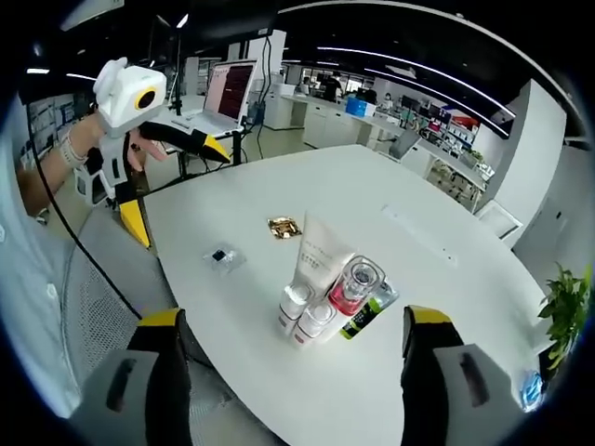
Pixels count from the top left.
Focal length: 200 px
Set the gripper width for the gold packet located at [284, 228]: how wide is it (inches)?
2.5 in

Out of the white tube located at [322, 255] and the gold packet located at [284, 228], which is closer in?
The white tube

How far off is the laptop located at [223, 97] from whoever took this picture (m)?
0.577 m

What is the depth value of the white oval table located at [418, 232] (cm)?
51.0 cm

